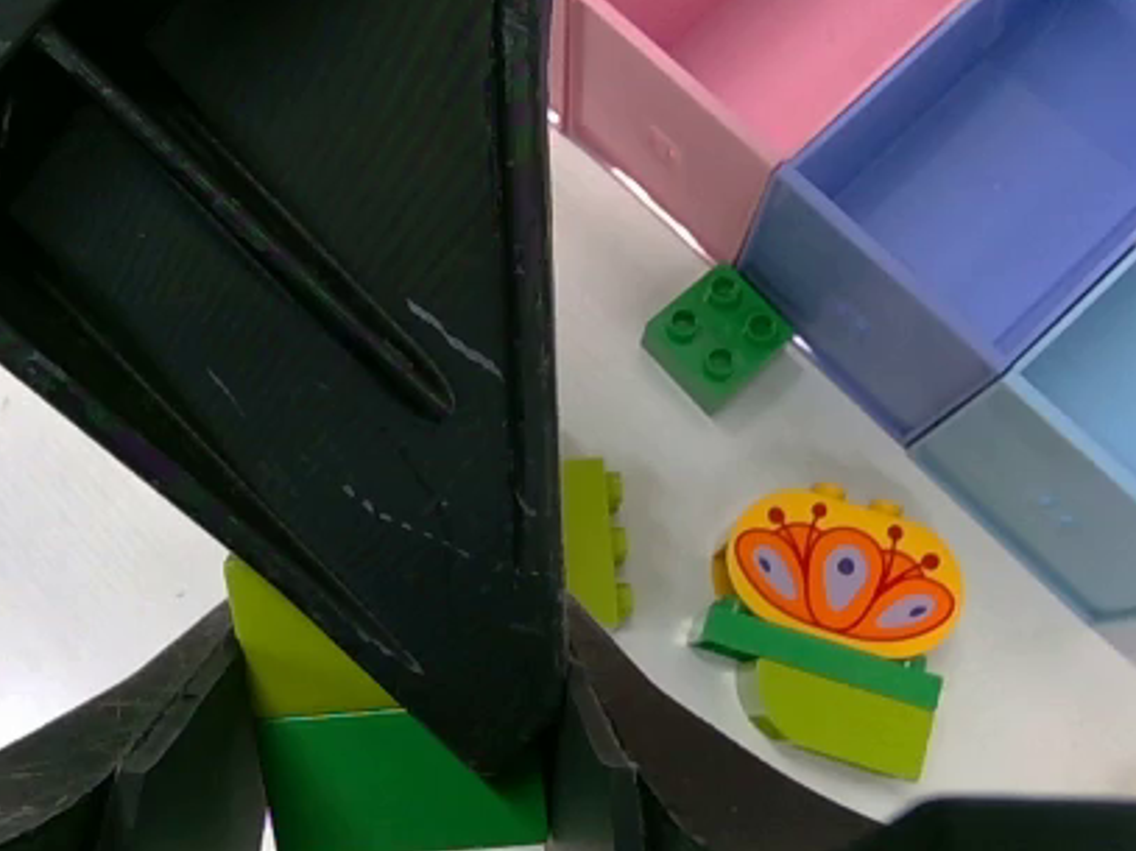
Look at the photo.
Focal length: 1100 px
If this photo were mirrored side-to-side, on which side of centre would the light blue bin at (1123, 484) be: left or right?
Answer:
left
With pixel x increasing to the right, is the image centre's x minus the light blue bin at (1123, 484)'s x-coordinate negative or positive?
Answer:
negative
